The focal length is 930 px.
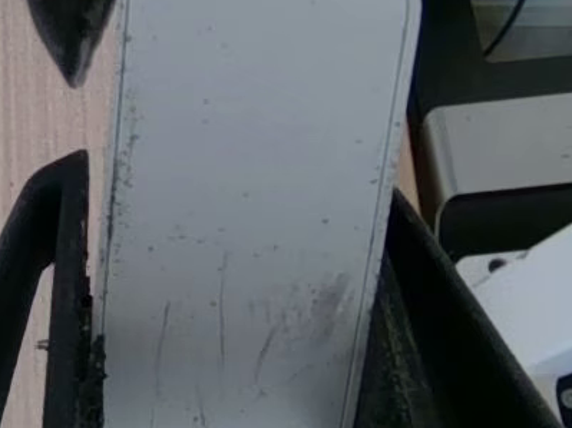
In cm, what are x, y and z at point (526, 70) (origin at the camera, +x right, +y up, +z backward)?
(13.1, 8.1, -56.2)

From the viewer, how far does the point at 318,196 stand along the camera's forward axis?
10.0cm

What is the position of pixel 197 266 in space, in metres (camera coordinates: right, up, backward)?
(-0.010, -0.006, -0.101)

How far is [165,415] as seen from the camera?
10.5cm

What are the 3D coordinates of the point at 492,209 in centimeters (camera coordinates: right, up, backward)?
(10.7, 0.2, -53.2)

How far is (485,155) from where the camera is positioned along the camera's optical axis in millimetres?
538

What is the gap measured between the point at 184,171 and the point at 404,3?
0.092 ft

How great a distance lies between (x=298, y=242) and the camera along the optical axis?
0.332ft

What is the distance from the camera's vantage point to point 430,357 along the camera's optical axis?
102 mm

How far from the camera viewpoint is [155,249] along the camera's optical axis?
10.0cm

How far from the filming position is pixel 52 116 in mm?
466

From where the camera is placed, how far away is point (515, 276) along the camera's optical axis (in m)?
0.43

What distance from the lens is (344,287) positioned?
10.3 centimetres
